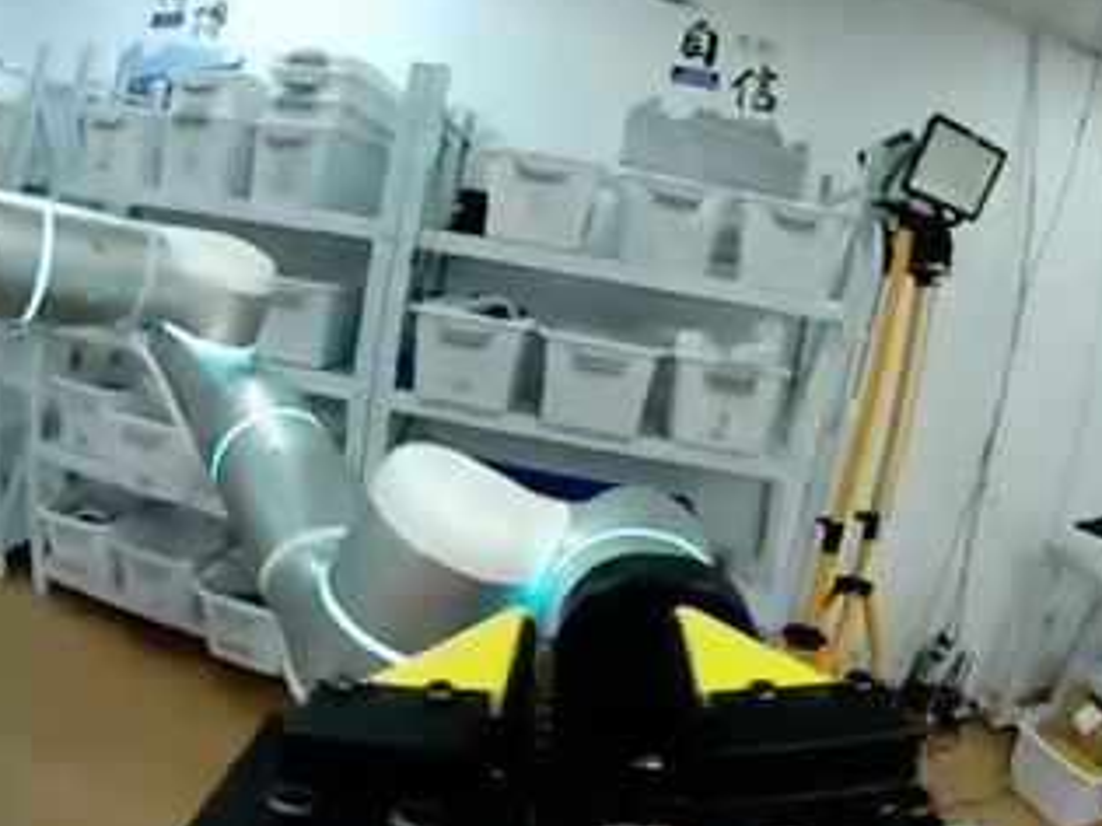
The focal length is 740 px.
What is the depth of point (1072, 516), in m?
2.433
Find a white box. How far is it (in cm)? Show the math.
Location: (596, 372)
Endpoints: (543, 375), (650, 393)
Size in the image = √((650 - 543)² + (393 - 375)²) = 109 px
Real size ≈ 25.7 cm
Depth = focal length × real size / size in the image = 740 × 25.7 / 109 = 174.5 cm
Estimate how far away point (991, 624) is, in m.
2.448
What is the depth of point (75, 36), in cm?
223.2
